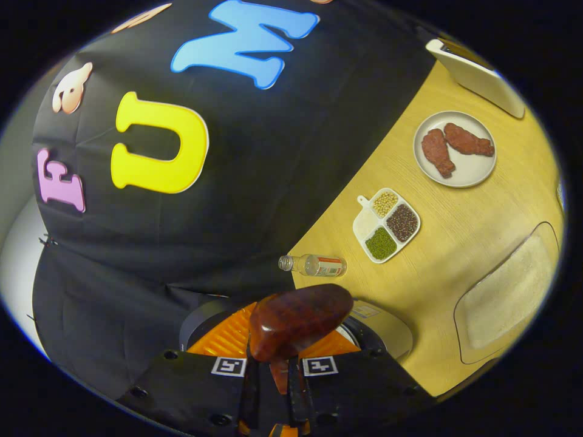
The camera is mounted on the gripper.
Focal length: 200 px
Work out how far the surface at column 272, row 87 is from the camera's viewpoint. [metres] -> 0.405
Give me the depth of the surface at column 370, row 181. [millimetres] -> 532
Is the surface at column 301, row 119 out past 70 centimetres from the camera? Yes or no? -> no
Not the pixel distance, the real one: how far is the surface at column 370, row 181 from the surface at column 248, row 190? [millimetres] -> 384
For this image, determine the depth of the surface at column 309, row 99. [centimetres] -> 44.5
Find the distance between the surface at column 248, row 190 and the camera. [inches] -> 24.5
